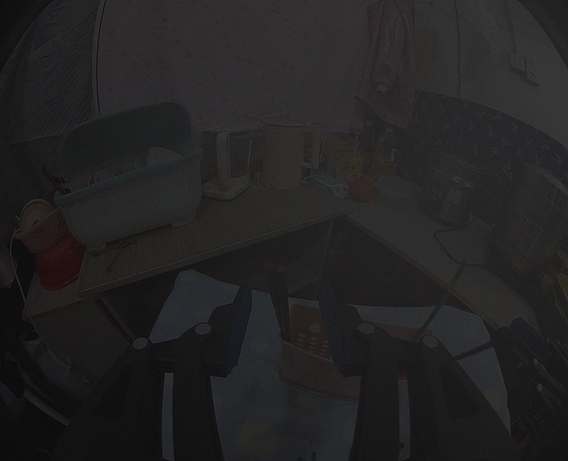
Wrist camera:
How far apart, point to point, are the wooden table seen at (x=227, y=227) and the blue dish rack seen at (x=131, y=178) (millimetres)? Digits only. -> 269
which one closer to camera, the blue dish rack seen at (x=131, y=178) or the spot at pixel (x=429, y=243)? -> blue dish rack seen at (x=131, y=178)
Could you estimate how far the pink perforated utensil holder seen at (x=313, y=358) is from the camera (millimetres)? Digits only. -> 203
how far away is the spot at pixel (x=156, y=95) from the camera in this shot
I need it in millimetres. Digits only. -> 498
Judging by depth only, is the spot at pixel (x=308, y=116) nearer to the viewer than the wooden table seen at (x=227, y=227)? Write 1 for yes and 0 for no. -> 0
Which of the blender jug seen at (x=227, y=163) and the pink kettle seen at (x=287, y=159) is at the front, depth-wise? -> blender jug
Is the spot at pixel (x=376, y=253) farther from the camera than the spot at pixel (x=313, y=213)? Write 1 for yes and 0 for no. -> 1
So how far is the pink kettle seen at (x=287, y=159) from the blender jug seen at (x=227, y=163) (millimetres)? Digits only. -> 206
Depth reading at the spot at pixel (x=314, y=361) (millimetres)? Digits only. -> 206
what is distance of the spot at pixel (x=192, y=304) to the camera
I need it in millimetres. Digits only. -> 380
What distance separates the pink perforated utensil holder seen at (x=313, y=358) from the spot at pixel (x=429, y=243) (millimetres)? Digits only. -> 572
